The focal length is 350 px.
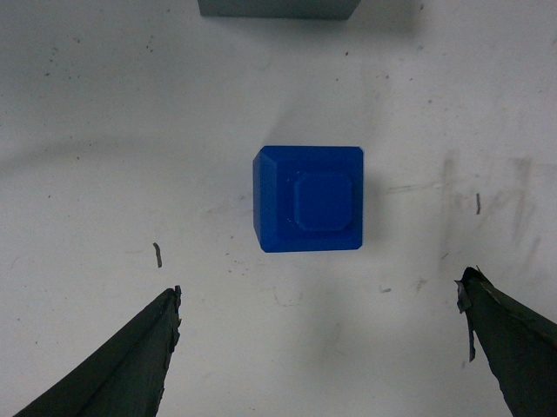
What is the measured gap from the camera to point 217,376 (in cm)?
21.5

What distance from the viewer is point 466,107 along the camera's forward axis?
225 millimetres

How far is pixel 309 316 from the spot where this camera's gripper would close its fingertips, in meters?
0.129

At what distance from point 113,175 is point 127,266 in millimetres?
52

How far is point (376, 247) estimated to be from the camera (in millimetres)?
224

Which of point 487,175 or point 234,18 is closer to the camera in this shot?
point 234,18

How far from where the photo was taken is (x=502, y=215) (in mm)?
235

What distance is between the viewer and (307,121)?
8.25 inches

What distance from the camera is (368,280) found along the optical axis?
225 mm

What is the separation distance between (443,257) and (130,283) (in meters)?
0.199

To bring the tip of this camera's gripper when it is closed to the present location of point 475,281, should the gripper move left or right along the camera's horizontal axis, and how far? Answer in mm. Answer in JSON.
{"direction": "right", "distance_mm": 48}

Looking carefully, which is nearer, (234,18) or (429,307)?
(234,18)

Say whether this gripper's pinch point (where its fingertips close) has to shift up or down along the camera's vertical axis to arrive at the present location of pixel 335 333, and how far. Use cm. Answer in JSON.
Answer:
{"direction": "down", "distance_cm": 5.6}

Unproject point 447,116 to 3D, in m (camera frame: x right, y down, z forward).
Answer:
(0.110, -0.063, 0.224)

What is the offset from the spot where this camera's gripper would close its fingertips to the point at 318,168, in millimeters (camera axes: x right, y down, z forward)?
(8, -40, 37)

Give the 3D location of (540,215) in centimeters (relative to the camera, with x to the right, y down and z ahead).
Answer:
(18.1, 0.2, 23.8)

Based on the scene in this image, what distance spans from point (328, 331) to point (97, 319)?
14.0cm

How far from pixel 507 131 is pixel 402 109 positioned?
7.7 centimetres

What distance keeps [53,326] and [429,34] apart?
28.7cm

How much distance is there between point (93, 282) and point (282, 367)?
0.125 meters

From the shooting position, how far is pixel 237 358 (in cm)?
21.6

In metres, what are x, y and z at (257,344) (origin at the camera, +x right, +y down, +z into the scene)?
(-0.014, 0.083, 0.217)

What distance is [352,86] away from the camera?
213 millimetres

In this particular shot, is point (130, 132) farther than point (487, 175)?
No

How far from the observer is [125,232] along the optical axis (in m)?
0.197
